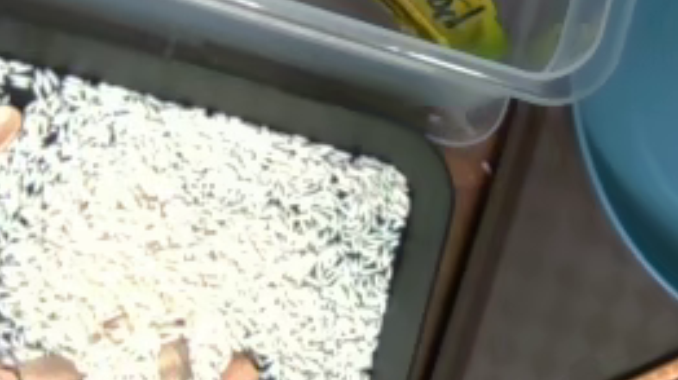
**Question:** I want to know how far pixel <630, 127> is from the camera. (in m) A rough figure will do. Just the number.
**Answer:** 0.32

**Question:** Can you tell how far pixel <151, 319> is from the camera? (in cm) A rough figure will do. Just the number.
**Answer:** 31

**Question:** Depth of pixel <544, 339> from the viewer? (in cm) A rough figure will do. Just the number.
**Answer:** 32

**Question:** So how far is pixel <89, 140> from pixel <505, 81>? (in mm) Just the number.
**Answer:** 157

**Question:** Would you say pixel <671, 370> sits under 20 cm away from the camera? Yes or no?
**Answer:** No.

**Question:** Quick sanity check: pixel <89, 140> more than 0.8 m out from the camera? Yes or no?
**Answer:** No.

